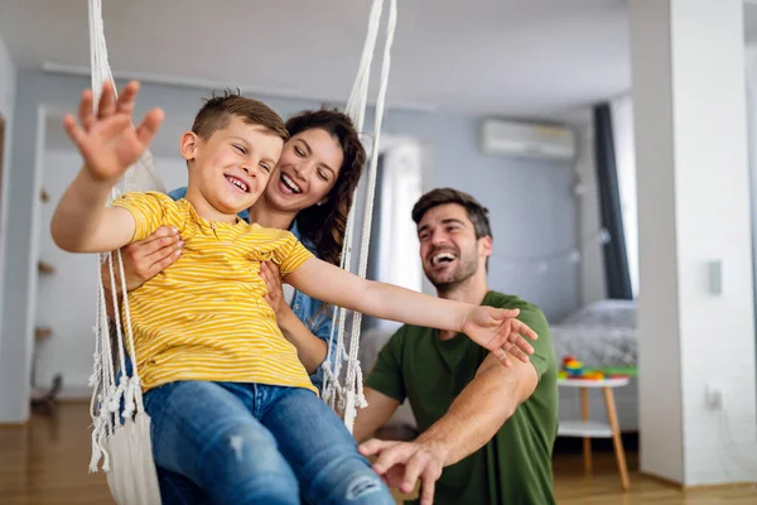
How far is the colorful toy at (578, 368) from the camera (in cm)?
299.6
